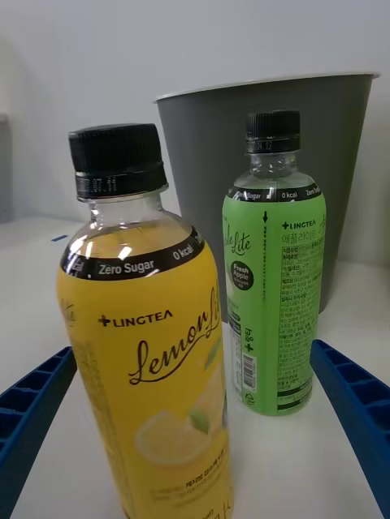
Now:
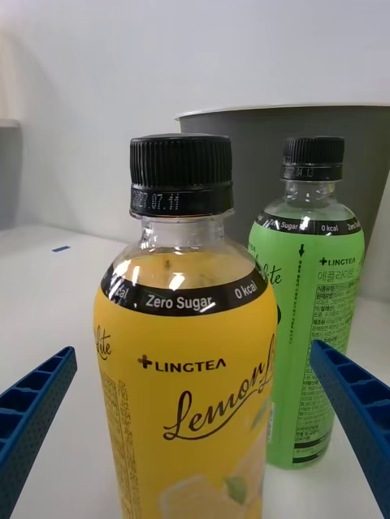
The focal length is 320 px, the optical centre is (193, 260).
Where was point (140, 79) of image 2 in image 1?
[121, 63]
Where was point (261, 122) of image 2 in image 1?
[230, 100]
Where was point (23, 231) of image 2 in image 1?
[22, 224]
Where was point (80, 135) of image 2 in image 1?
[68, 123]
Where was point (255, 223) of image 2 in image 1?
[226, 196]
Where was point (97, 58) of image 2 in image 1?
[76, 44]
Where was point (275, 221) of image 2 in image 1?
[244, 193]
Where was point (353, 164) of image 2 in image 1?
[321, 134]
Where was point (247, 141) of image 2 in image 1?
[219, 119]
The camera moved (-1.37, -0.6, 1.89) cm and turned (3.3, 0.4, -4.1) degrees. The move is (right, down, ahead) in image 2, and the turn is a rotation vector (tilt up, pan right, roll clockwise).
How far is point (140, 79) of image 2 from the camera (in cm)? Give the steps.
In image 1: (121, 63)
Lens distortion: small
Corrected for the turn = (121, 63) rotated by (-3.3, -0.4, 4.1) degrees = (134, 83)
Parallax in x = 134 - 140 = -6 px, too small to triangulate
Depth ~ 53.0 cm
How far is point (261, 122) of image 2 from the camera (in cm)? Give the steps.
In image 1: (230, 100)
Lens distortion: small
Corrected for the turn = (230, 100) rotated by (-3.3, -0.4, 4.1) degrees = (237, 125)
Parallax in x = 237 - 261 = -24 px
Pixels from centre = 237 - 193 = 44 px
Depth = (focal length * move right - pixels from centre * move ahead) / parallax = (320 * (-1.37) - 44 * 1.89) / (-24) = (-438.4 - 83.16) / (-24) = -521.56 / (-24) = 21.7 cm
